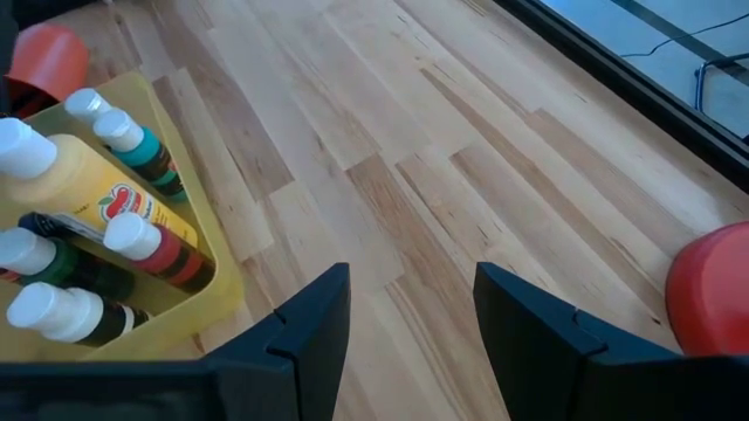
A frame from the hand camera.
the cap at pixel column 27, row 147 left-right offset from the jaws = Left by 20.4 centimeters.
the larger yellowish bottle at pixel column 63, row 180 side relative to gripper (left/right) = Left.
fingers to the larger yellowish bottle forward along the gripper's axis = 11.6 centimeters.
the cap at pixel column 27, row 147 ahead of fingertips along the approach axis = 10.6 centimeters.
